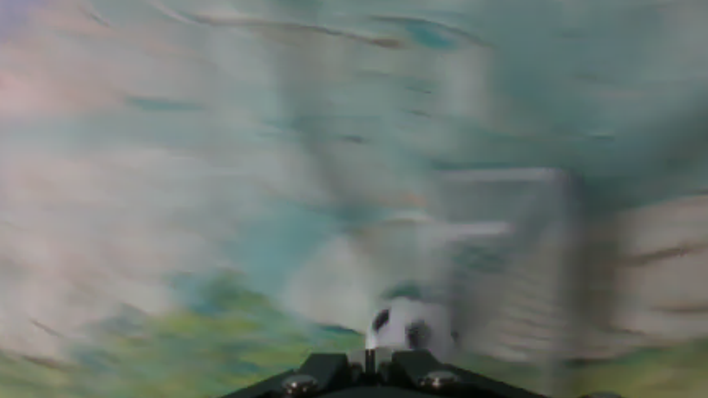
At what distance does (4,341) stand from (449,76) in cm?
19.7

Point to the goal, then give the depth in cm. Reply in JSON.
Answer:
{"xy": [513, 261], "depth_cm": 28.7}

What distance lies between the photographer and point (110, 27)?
0.26 meters

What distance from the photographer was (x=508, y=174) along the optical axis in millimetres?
276

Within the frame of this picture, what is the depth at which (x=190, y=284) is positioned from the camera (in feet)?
0.95

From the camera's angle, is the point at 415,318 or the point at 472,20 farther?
the point at 415,318

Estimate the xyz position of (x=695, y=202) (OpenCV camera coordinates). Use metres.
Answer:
(0.131, 0.001, 0.281)

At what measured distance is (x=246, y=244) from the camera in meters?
0.28

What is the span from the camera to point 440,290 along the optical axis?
0.952ft

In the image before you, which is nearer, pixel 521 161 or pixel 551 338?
pixel 521 161

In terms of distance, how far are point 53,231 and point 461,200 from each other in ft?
0.50

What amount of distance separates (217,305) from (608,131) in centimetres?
16.3

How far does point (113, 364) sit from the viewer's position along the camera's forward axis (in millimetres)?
297

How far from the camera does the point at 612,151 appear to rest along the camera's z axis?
0.28 m

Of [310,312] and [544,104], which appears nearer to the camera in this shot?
[544,104]

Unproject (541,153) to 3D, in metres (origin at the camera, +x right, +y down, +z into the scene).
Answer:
(0.070, -0.017, 0.274)

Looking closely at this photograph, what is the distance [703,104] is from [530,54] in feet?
0.22

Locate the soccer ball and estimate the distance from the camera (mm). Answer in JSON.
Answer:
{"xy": [408, 326], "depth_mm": 282}

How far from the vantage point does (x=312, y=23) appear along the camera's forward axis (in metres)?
0.26
